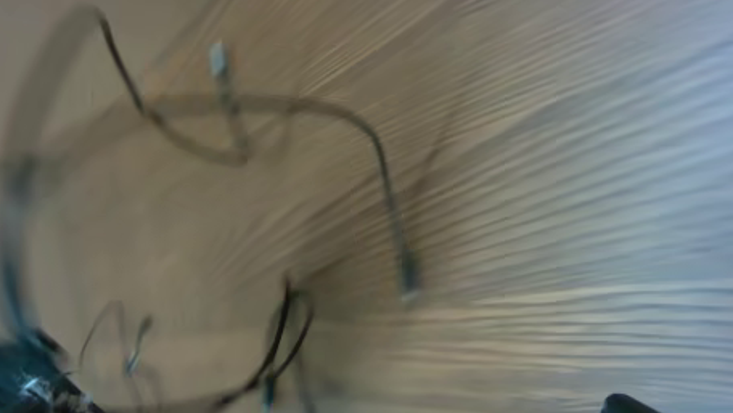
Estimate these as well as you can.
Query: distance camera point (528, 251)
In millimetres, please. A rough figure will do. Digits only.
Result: 362
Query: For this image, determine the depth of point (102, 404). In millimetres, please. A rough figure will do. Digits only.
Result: 982
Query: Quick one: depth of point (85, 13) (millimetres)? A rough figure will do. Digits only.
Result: 577
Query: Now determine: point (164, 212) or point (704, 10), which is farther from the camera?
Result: point (164, 212)
